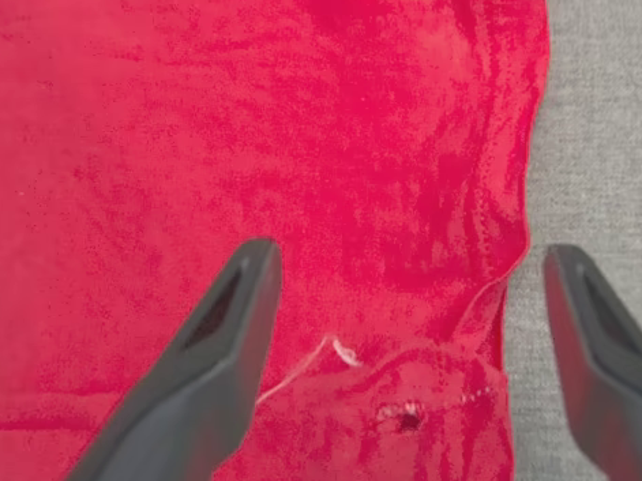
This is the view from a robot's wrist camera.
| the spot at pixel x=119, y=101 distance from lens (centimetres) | 22.2 |
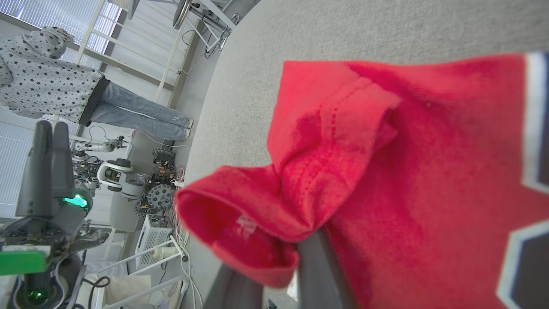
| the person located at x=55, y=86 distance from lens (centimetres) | 160.5 |
